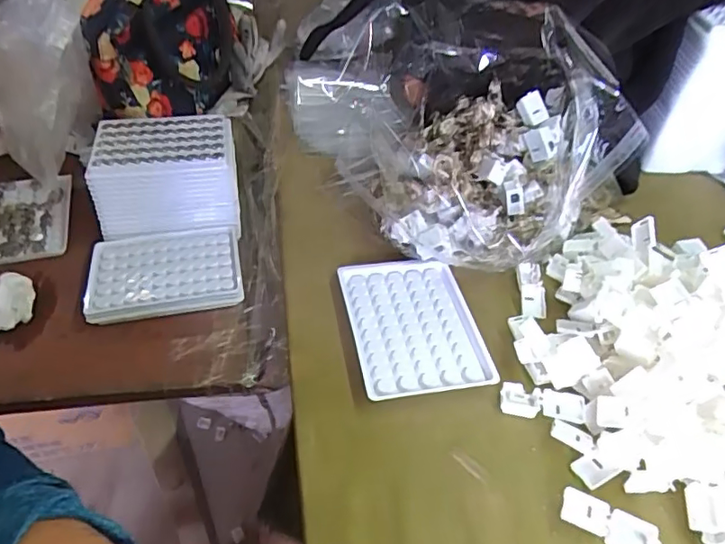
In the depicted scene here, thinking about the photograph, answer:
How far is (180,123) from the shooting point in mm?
558

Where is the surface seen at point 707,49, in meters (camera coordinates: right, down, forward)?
(0.322, -0.207, 0.530)

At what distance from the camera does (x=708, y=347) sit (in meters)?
0.380

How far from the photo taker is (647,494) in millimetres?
359

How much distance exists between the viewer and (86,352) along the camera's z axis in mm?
465

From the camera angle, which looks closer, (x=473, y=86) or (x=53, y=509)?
(x=53, y=509)

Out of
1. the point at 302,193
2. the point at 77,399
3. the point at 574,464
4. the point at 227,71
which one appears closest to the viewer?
the point at 574,464

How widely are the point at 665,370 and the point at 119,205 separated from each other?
0.460m

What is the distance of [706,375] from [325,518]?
265mm

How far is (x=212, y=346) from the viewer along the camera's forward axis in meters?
0.476

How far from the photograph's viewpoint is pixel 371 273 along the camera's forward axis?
1.561 ft

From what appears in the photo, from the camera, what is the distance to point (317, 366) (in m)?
0.413

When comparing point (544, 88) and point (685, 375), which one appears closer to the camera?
point (685, 375)

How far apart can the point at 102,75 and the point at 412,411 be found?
1.464ft

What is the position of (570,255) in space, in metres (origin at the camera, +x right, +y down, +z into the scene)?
(0.180, -0.014, 0.493)

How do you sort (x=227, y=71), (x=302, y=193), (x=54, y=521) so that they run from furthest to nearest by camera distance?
(x=227, y=71), (x=302, y=193), (x=54, y=521)

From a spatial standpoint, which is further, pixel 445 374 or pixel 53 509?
pixel 445 374

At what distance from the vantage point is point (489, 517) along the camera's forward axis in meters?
0.339

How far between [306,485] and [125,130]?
38.9 centimetres

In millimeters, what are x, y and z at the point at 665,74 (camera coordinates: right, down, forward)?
(295, -193, 555)

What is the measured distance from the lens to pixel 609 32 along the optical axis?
510mm

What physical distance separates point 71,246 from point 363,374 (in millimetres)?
320

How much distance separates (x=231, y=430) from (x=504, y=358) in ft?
2.935
